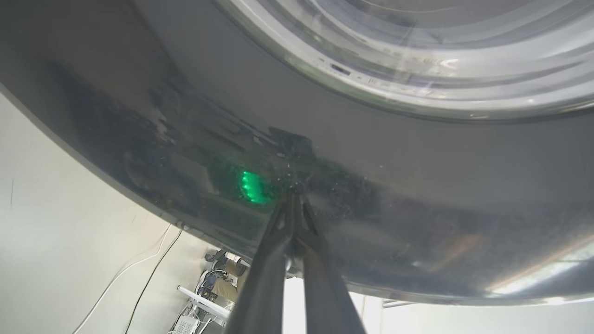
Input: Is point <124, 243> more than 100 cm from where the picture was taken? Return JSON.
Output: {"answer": false}
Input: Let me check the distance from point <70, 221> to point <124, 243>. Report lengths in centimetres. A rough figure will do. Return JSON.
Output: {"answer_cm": 24}
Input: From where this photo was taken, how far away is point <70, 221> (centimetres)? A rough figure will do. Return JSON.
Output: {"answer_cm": 44}
